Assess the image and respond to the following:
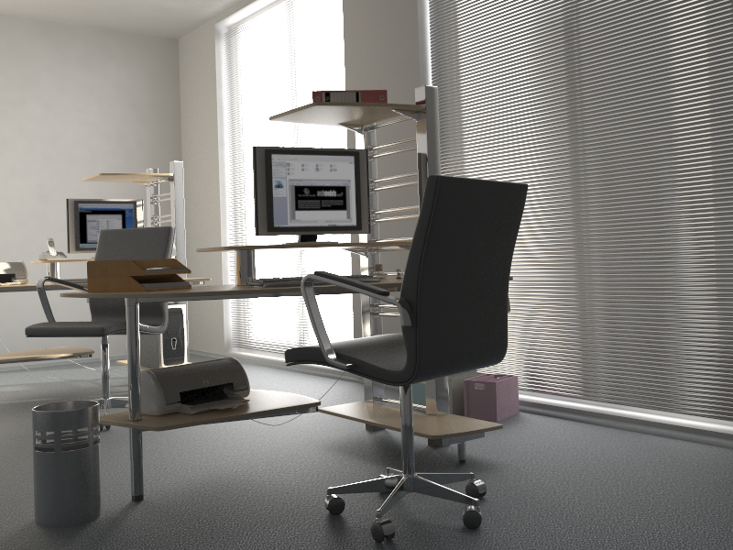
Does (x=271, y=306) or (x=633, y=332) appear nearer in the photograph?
(x=633, y=332)

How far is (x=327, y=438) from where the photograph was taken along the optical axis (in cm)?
378

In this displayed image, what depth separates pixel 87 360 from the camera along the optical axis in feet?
23.8

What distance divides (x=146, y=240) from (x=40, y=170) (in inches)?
116

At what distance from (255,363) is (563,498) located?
4.22 meters

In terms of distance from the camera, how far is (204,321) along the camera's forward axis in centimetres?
748

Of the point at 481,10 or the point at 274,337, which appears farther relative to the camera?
the point at 274,337

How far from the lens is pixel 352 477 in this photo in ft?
10.2

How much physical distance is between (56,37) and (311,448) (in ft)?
16.9

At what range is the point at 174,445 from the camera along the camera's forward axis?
3.76 m

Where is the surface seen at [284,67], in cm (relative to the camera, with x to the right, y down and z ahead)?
(-64, -162, 633)

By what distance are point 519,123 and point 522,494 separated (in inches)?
86.1

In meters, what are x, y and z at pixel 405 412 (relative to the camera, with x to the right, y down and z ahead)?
(0.13, 0.44, 2.62)

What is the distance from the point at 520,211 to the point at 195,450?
1914mm

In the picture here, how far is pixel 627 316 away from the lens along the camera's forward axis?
3792mm

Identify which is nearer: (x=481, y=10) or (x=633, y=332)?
(x=633, y=332)

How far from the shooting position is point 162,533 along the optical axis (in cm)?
255

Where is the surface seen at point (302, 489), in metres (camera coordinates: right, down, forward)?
(-0.23, 0.77, 2.97)

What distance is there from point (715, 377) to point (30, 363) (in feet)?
18.4

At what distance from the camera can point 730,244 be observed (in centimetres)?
334

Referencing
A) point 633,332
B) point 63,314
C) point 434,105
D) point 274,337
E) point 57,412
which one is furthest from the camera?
point 63,314

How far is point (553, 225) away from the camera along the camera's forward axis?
13.5ft

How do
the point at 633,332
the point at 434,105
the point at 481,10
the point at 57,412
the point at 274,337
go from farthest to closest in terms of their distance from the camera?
the point at 274,337 → the point at 481,10 → the point at 633,332 → the point at 434,105 → the point at 57,412
